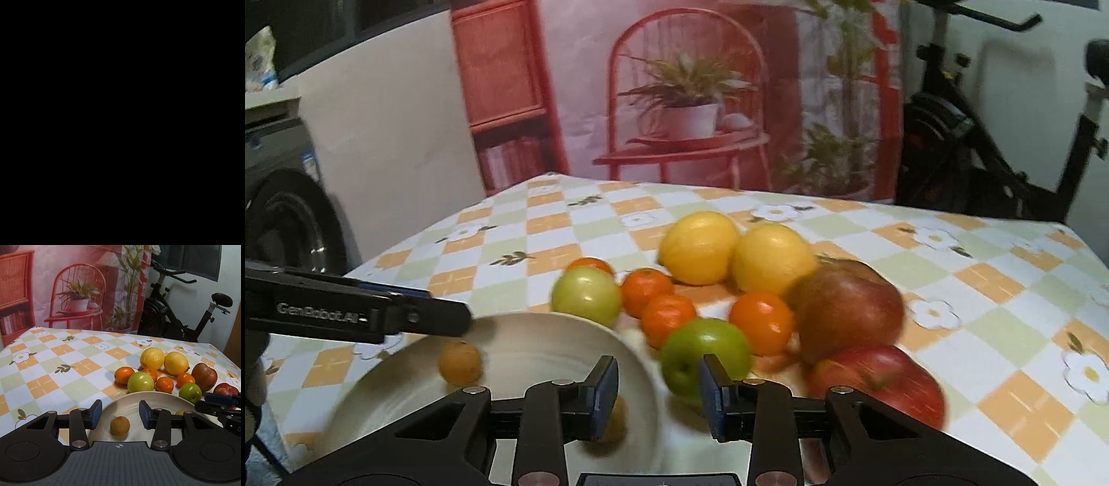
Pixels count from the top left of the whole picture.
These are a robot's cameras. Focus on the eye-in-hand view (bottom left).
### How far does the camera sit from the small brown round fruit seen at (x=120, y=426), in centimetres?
~16.8 centimetres

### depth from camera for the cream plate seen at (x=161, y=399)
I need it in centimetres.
~22.9 centimetres

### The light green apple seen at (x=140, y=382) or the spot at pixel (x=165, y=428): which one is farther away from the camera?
the light green apple seen at (x=140, y=382)

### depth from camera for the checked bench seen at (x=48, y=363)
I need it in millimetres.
~306 millimetres

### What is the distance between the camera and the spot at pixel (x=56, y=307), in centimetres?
~72.8 centimetres

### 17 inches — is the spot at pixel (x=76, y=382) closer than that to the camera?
yes

